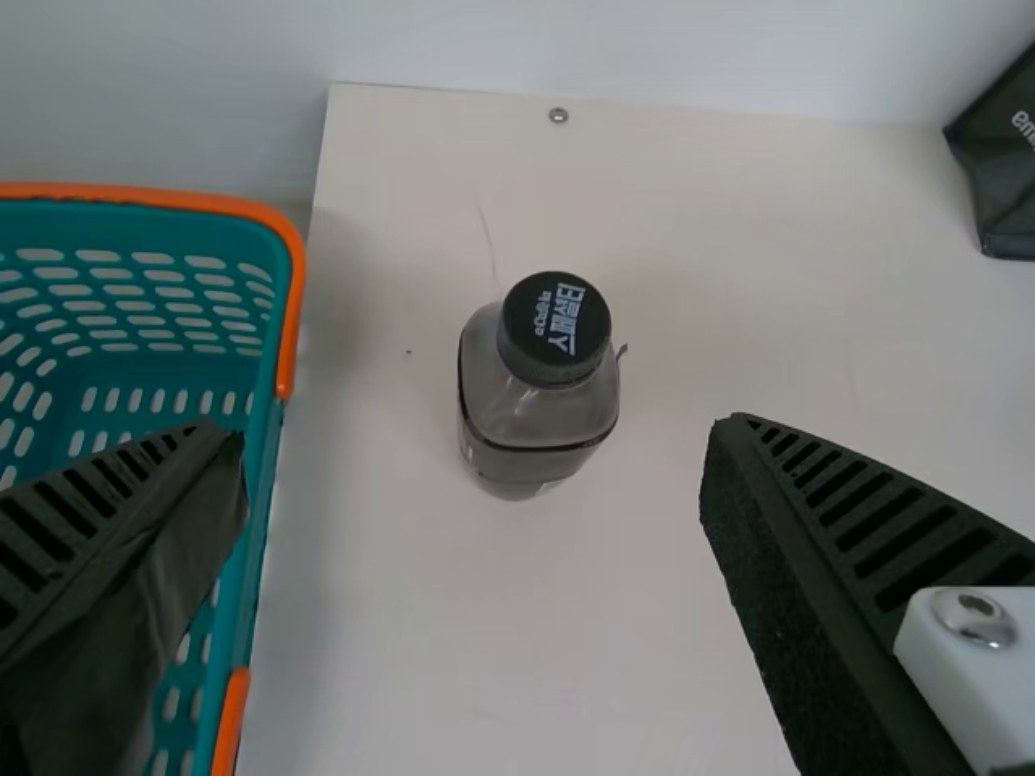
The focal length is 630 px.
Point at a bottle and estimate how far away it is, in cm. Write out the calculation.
Location: (537, 396)
Edges: (456, 382), (620, 382)
Size in the image = 620 - 456 = 164 px
True size ~ 6.5 cm
Depth = focal length * true size / size in the image = 630 * 6.5 / 164 = 25.0 cm
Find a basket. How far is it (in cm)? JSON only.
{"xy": [259, 485], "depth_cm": 30.1}
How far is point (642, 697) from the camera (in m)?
0.329
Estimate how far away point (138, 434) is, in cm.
49.4
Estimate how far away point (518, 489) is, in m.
0.325
